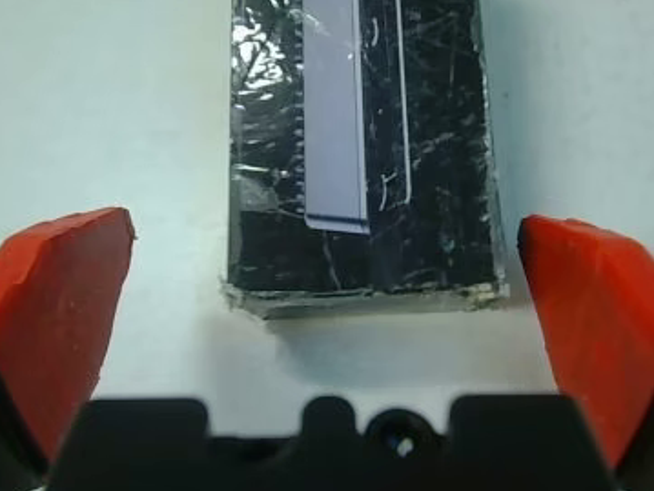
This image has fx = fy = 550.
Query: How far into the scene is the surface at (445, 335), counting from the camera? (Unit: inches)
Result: 4.9 inches
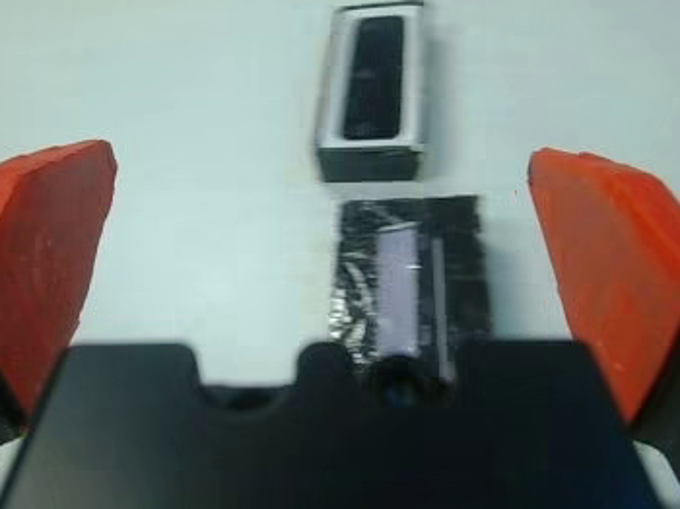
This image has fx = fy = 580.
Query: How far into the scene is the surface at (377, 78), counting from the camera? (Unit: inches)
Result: 9.7 inches
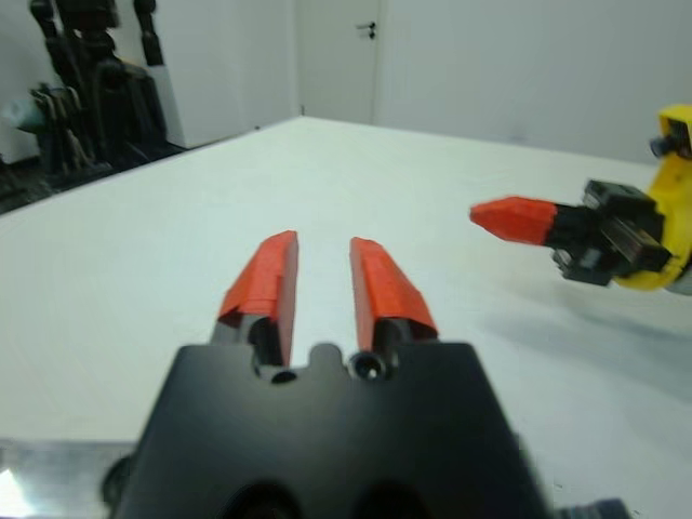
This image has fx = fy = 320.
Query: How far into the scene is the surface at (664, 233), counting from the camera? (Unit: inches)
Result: 8.1 inches
